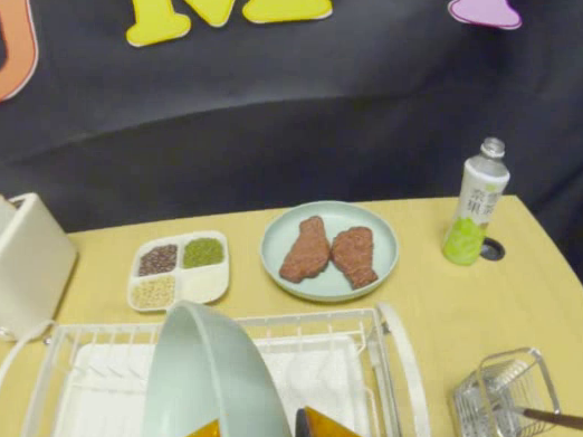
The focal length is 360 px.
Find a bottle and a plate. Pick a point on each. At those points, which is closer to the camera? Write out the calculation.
Bottle: at (485, 172), depth ≈ 38.5 cm
Plate: at (326, 287), depth ≈ 50.5 cm
Compare the depths: 38.5 < 50.5
Closer: bottle
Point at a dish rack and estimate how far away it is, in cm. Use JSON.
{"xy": [322, 349], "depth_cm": 42.5}
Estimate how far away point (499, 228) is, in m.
0.570
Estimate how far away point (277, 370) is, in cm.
41.1
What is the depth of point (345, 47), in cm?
48.5
